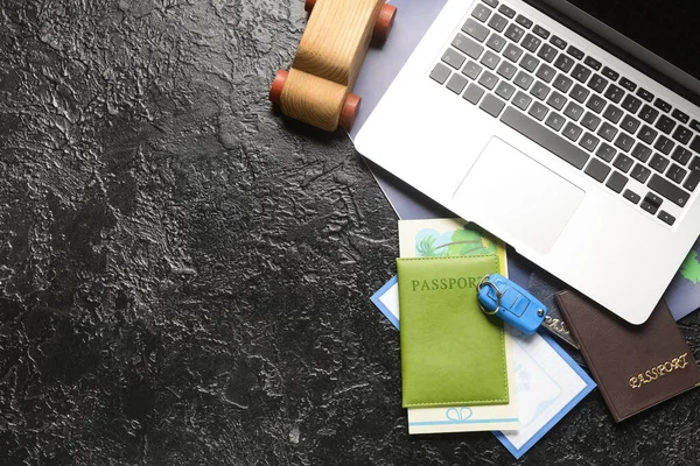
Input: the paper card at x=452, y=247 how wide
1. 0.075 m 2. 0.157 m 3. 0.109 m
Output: 3
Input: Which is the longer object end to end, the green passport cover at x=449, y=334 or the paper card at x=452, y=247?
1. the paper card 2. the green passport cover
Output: 1
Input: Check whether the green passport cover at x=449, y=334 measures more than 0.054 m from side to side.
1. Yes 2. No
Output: 1
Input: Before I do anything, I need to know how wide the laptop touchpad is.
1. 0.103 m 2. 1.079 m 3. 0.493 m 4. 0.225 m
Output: 1
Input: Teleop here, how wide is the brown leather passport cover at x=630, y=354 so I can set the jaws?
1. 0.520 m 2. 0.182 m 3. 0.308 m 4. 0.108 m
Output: 4
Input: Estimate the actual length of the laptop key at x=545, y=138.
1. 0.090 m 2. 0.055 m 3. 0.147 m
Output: 1
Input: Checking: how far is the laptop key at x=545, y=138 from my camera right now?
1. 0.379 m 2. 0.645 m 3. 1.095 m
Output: 3
